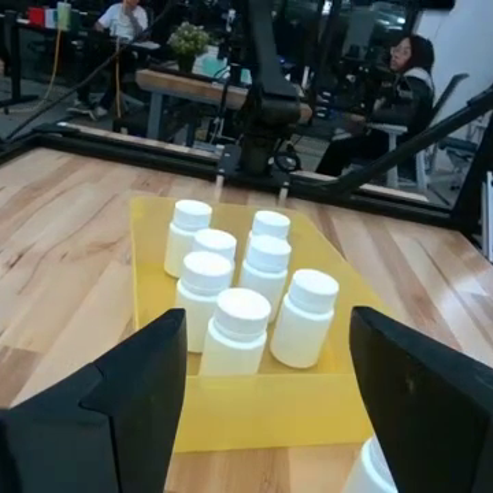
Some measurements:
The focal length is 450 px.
The bottle at (x=307, y=303) has a width of 1.5 inches.
As far as I can tell, the yellow basket at (x=282, y=408) is 10.1 inches from the camera.
At full length, the bottle at (x=307, y=303) measures close to 3.0 inches.
Measured from the camera, the bottle at (x=307, y=303) is 12.8 inches away.
